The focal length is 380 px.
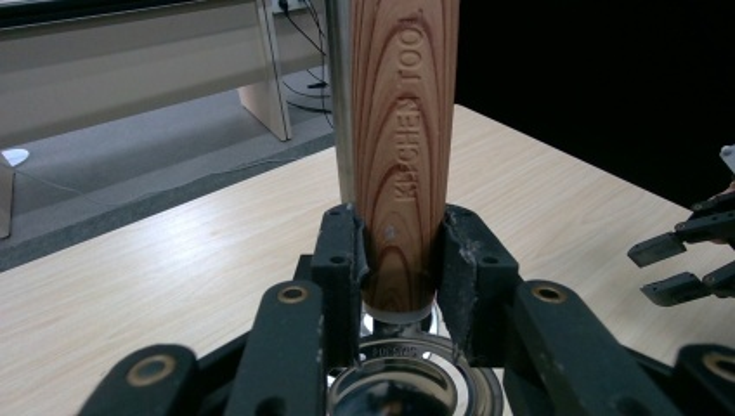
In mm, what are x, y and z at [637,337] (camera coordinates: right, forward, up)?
(254, 352, -122)

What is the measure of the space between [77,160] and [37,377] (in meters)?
1.931

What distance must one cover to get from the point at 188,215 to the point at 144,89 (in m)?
1.236

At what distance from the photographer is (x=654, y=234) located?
17.85 inches

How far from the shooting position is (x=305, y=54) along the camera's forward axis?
1.765 meters

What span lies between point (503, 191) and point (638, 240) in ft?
0.547

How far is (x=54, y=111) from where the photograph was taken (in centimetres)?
131.9

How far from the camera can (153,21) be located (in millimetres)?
1348

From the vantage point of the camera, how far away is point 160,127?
2085 millimetres

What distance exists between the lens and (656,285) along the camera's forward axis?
31.1cm

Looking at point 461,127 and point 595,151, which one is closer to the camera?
point 461,127

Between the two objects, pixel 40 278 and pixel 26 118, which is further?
pixel 26 118

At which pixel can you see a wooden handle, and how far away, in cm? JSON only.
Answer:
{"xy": [404, 148], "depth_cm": 8.8}

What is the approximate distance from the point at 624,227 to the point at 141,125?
7.693ft

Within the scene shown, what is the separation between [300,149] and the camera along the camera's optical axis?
1.905 metres

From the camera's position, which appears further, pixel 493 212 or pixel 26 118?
pixel 26 118

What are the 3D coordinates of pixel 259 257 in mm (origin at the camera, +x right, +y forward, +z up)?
(-124, 429, -56)

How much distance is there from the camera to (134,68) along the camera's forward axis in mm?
1386
